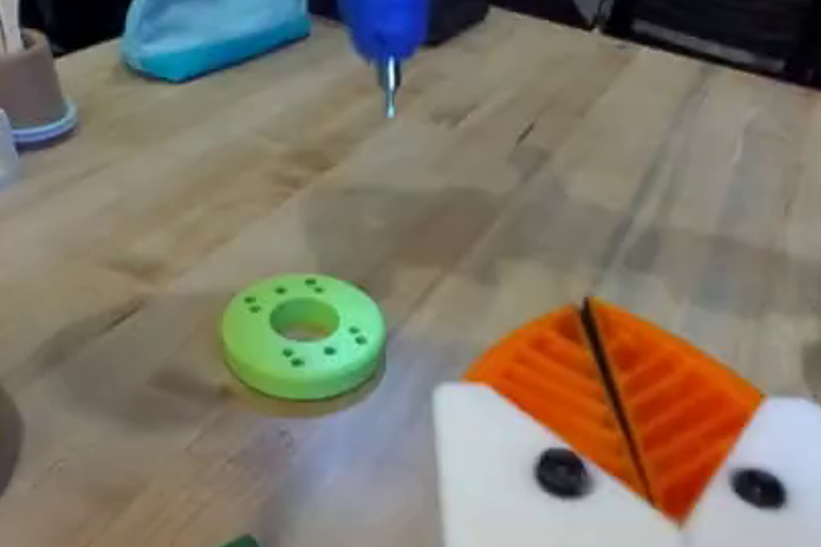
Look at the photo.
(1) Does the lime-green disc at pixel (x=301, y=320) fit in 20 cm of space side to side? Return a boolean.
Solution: True
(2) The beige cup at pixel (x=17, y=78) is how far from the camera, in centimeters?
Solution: 52.6 cm.
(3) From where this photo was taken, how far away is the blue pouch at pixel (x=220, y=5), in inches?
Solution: 27.4 in.
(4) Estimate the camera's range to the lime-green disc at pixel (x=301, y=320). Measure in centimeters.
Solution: 42.0 cm.
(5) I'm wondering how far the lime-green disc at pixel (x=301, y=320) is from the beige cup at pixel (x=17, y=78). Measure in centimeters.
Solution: 29.4 cm.
